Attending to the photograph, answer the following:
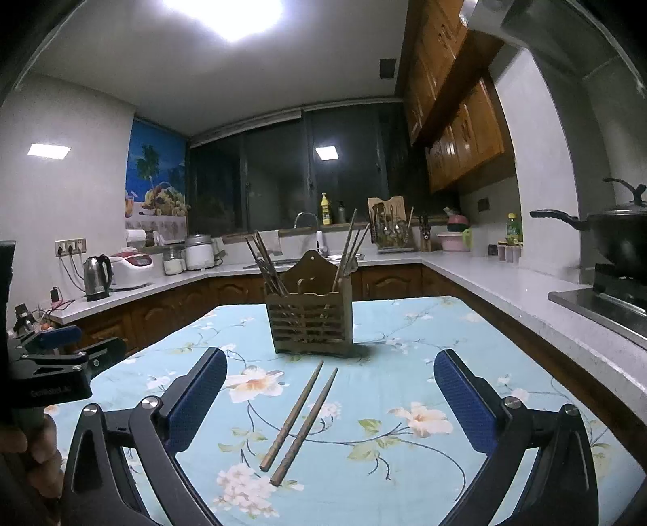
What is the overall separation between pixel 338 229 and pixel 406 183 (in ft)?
2.366

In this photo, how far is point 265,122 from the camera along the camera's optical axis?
2.055 meters

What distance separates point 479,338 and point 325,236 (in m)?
1.669

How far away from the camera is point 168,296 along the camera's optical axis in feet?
4.060

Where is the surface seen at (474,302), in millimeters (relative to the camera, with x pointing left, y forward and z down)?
(-417, 625, 71)

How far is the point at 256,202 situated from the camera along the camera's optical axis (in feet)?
7.333

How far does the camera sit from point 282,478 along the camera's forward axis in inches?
6.70

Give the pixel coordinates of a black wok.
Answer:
[619, 238]

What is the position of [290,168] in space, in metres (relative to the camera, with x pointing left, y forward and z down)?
(0.359, 2.144, -1.009)

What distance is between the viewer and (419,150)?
1887 millimetres

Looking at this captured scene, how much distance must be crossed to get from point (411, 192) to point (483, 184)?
2.295 ft

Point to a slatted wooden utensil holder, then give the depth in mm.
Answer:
[311, 323], 425 mm

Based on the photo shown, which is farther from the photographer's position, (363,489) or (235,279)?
(235,279)

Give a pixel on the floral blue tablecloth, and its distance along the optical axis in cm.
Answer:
(404, 364), 36.3 cm

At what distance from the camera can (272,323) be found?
0.449 metres

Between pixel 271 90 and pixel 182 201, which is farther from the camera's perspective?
pixel 182 201

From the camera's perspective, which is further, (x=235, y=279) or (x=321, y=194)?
(x=321, y=194)

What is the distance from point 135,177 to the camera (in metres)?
1.519

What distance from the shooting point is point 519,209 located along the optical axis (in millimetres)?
1010

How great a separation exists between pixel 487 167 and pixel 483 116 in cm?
27.9
